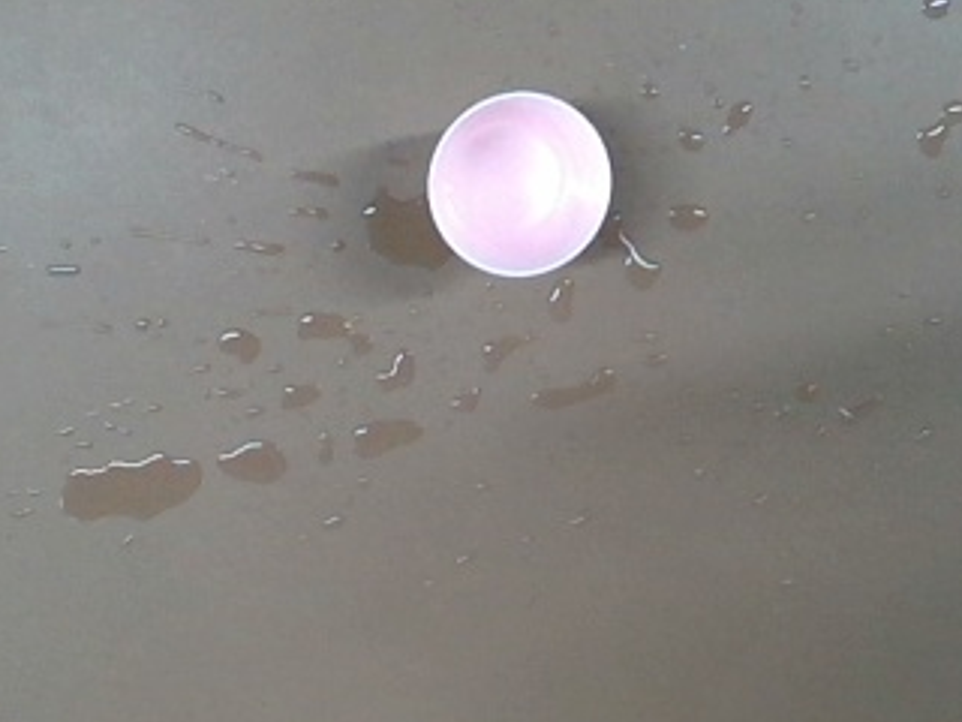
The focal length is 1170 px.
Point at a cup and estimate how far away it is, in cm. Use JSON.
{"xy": [518, 185], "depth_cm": 52.0}
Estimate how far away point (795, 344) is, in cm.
58.7
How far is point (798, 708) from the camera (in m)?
0.63
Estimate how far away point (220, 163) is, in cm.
57.0
